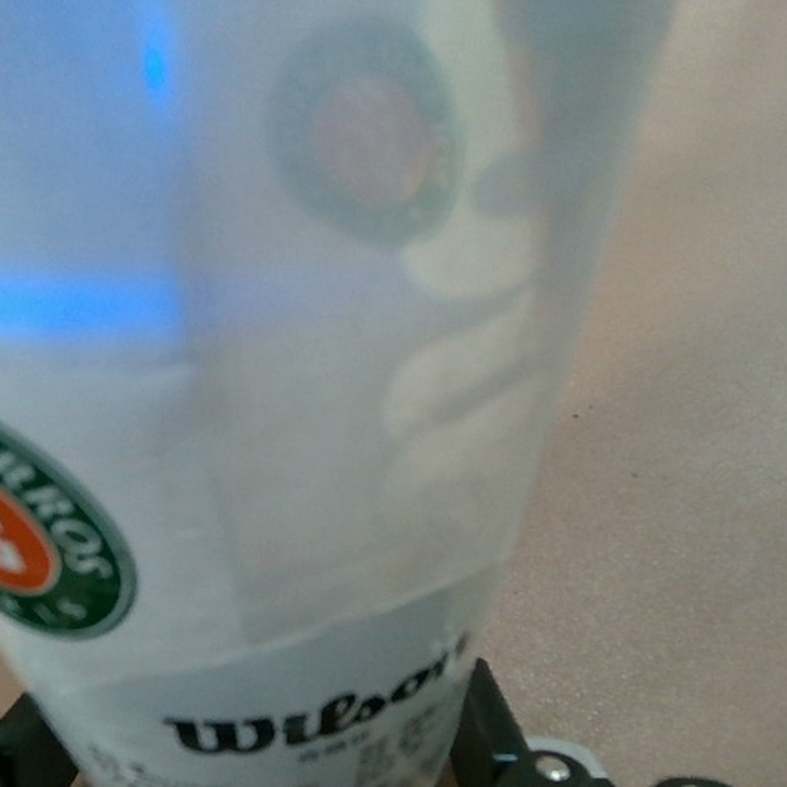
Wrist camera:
In the wrist camera view, aligning the jaws with the can at (x=275, y=362) takes a move of 0.6 cm to the right and 7.8 cm up.
